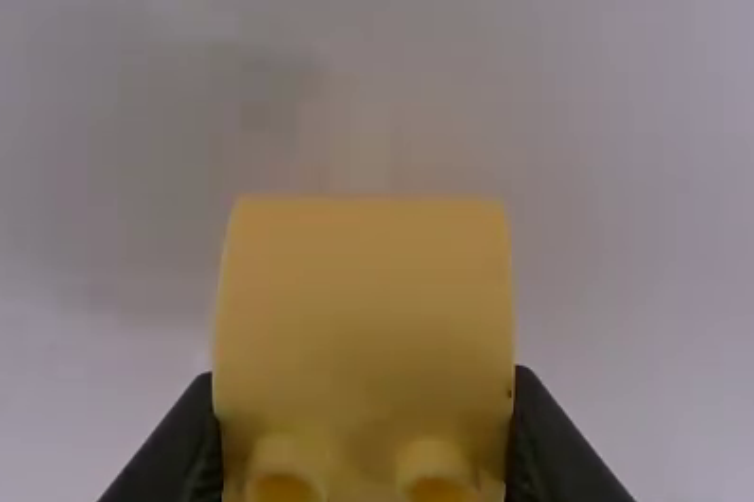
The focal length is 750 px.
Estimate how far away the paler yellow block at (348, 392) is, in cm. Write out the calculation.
Actual size ≈ 3.2 cm
Opposite edges: (215, 392), (512, 392)
Apparent size = 512 − 215 = 297 px
Distance from the camera = focal length × actual size / apparent size = 750 × 3.2 / 297 = 8.1 cm
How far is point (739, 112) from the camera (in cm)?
10.5
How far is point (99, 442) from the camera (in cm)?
13.3
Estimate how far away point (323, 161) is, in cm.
10.7
